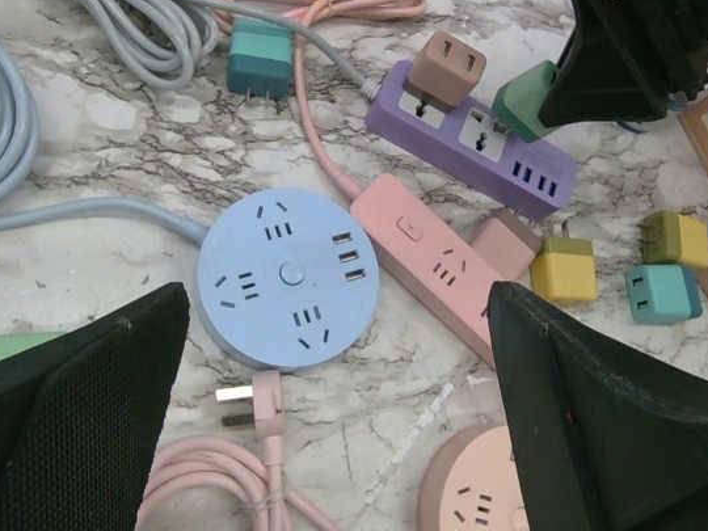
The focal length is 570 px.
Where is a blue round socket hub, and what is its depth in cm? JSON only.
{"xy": [289, 268], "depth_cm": 33.2}
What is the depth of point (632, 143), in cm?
49.7
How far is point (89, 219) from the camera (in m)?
0.334
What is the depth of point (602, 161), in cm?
47.9
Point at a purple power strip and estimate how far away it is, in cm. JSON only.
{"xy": [525, 173], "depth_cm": 41.4}
